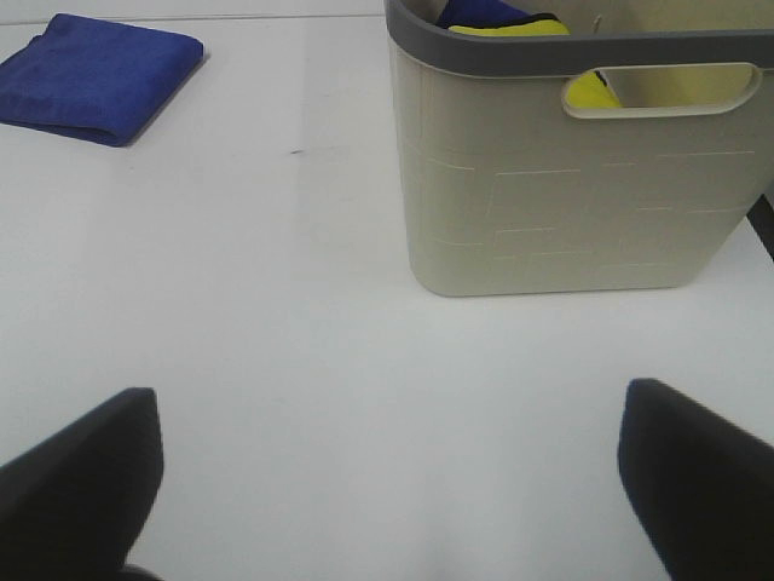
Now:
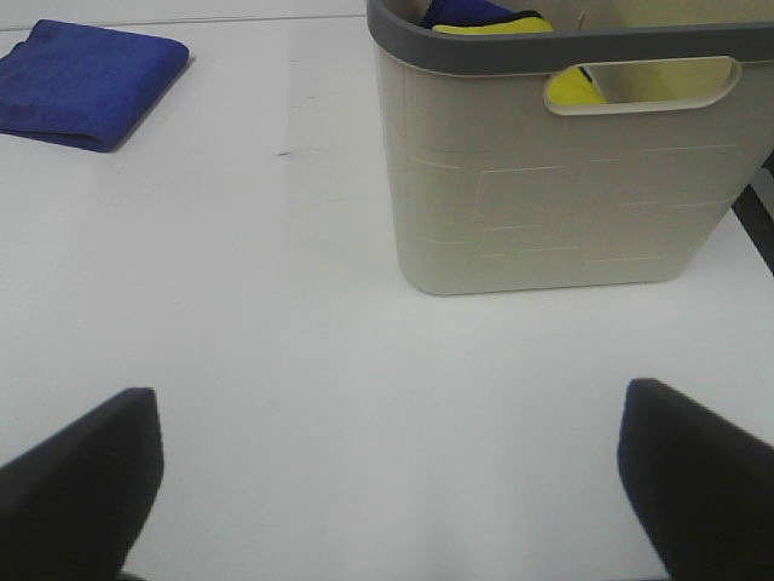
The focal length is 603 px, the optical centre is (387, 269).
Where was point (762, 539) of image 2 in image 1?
on the gripper
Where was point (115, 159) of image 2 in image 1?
[129, 154]
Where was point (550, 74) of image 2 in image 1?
[569, 77]
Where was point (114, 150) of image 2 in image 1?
[128, 145]
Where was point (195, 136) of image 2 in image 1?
[209, 132]
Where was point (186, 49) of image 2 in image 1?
[202, 45]
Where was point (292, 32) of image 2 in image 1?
[307, 30]
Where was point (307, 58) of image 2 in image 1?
[322, 57]
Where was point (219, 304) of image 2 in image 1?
[230, 300]
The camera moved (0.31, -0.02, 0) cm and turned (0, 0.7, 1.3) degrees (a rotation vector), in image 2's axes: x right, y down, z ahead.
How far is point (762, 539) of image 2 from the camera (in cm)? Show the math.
Match in image 1: it moves with the camera, so can't triangulate
Depth by eye ≈ 8.1 cm
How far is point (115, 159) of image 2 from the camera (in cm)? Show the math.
Match in image 1: (129, 154)
Lens distortion: small
Corrected for the turn = (129, 154) rotated by (0, -0.7, -1.3) degrees = (118, 159)
Shift in x = 118 − 115 = 3 px, too small to triangulate
Depth by eye ≈ 54.0 cm
